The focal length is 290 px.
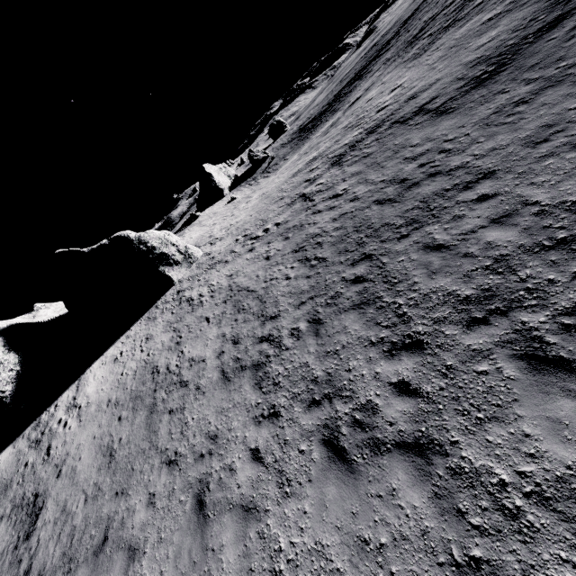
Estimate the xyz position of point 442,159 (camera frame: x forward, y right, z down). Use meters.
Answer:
(10.62, 5.69, -4.73)

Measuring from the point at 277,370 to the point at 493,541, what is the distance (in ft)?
20.0

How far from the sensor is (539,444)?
4.09 m

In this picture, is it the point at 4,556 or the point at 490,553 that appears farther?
the point at 4,556

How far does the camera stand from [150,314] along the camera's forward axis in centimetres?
2170

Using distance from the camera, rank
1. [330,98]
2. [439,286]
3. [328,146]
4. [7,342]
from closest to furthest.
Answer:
[439,286] < [7,342] < [328,146] < [330,98]

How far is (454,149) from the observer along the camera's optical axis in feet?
34.3

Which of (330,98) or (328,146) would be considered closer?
(328,146)

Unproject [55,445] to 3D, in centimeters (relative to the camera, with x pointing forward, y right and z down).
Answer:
(1522, -1229, 835)

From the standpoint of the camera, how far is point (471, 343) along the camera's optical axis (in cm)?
565

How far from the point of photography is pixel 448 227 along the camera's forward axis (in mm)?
8180

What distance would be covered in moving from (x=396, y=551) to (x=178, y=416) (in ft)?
28.3

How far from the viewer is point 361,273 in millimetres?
9484

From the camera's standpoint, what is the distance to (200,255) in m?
26.3

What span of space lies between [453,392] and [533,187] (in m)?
5.58

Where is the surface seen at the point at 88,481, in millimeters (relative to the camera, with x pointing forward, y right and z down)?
(11500, -7960, 7709)

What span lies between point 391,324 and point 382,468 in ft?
10.6

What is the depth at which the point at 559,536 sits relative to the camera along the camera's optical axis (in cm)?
346

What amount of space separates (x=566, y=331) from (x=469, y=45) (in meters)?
19.1

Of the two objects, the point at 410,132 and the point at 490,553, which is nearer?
the point at 490,553

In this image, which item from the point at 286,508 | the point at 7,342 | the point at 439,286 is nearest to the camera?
the point at 286,508

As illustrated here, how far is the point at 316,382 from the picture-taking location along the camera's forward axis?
766 cm

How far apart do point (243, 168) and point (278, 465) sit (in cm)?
7548
